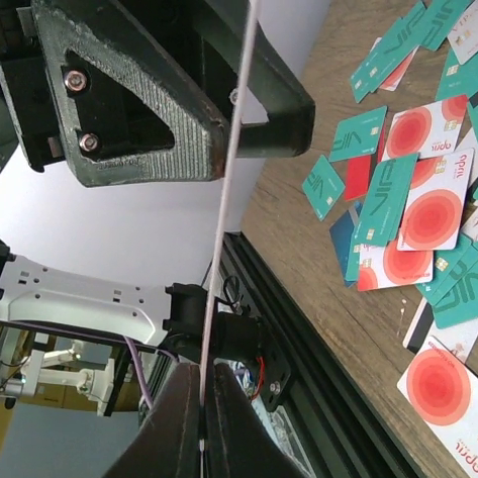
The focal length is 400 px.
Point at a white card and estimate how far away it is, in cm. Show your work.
Pixel: (433, 216)
Edge pixels: (425, 250), (444, 156)
Size in the image = √((444 - 425)² + (250 - 156)²) = 96 px
Real size ≈ 8.4 cm
Depth = focal length · real size / size in the image = 400 · 8.4 / 96 = 35.0 cm
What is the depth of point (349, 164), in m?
0.465
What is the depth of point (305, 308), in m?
0.476
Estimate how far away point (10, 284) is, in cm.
42.4
